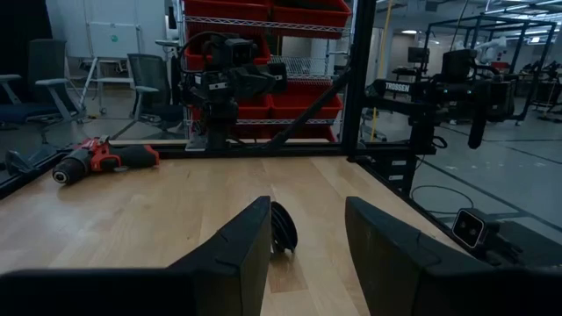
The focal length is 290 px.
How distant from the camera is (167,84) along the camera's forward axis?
3.048m

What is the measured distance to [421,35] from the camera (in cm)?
464.3

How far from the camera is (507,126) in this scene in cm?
514.1

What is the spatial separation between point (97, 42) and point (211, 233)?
5.051 m

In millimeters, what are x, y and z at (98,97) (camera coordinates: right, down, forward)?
(-2912, -988, 4454)

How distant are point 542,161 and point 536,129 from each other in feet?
7.061

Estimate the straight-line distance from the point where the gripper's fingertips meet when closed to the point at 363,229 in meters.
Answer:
0.028

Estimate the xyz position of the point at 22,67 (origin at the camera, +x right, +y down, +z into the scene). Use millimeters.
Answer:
(-2801, -1002, 3025)

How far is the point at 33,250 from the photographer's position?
0.364 meters

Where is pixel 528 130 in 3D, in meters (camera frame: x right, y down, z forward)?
(4.209, -0.514, 4.822)

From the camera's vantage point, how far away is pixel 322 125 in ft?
7.161

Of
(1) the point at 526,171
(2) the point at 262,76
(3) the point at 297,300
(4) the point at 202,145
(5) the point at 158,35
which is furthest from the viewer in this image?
(5) the point at 158,35

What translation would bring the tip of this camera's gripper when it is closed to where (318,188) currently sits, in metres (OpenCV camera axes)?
(0.062, 0.038, 0.476)

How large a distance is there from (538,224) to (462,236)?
2.186m

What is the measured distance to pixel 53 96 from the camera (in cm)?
235.9

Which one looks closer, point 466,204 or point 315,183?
point 315,183

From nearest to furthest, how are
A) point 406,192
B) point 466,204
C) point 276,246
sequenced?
point 276,246
point 406,192
point 466,204

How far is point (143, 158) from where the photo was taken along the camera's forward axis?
63.4 cm

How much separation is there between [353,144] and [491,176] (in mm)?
2733

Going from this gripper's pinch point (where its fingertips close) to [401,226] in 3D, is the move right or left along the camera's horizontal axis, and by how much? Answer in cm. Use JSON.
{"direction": "right", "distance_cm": 2.3}

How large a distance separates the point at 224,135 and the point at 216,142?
1.08 inches

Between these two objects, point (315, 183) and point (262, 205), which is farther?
point (315, 183)

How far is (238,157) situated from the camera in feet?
2.445

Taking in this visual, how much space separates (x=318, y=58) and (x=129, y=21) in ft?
11.366

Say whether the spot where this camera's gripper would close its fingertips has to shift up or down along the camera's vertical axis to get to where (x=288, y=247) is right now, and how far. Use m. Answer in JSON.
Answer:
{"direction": "down", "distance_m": 0.095}

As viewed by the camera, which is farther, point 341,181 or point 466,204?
point 466,204

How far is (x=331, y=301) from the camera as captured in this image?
0.307 meters
